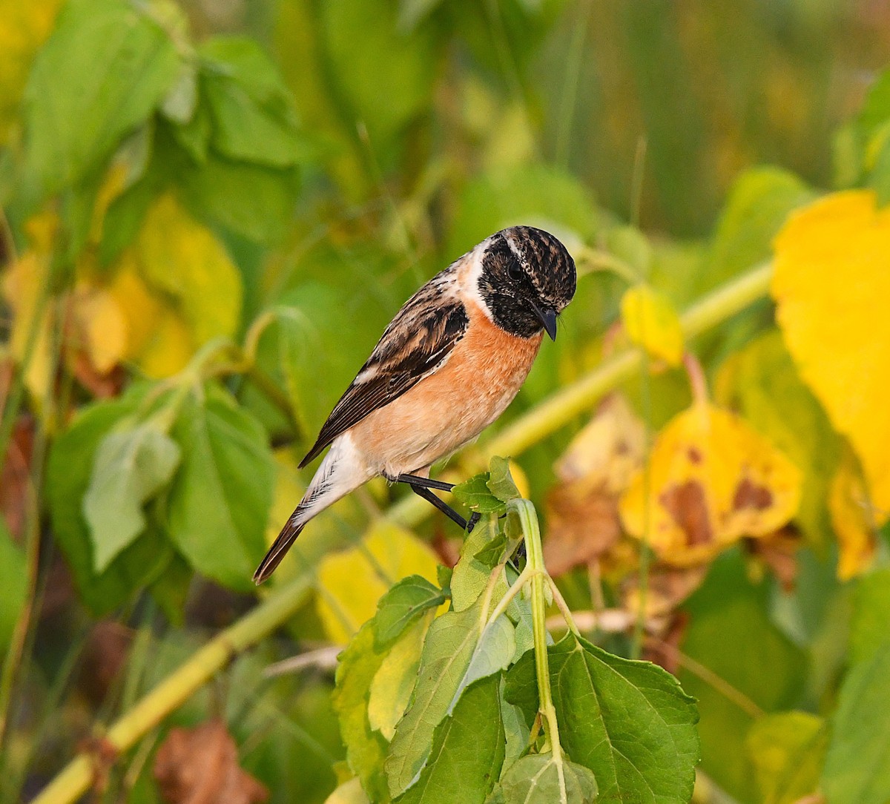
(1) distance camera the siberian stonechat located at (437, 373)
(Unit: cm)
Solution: Looking through the camera, the siberian stonechat located at (437, 373) is about 40.9 cm away.
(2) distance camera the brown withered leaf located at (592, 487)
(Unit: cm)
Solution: Looking through the camera, the brown withered leaf located at (592, 487) is about 55.1 cm away.
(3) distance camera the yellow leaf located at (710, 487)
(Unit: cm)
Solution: Looking through the camera, the yellow leaf located at (710, 487) is about 51.7 cm away.
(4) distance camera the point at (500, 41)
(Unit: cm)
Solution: Looking through the camera, the point at (500, 41) is about 62.6 cm away.
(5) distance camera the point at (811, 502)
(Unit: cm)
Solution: Looking through the camera, the point at (811, 502) is about 56.2 cm away.
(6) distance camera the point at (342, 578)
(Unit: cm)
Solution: Looking through the camera, the point at (342, 578) is about 51.7 cm away.
